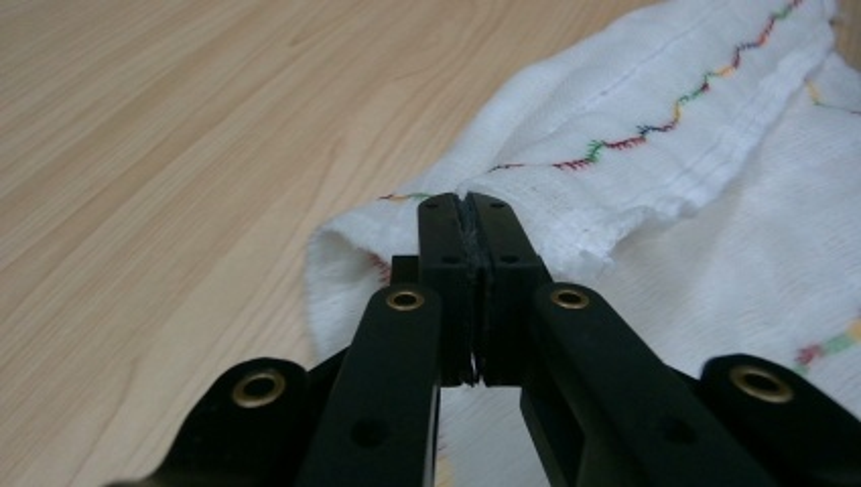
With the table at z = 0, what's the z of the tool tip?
The tips are 4.7 centimeters up.

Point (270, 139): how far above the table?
Its height is 0.0 centimeters.

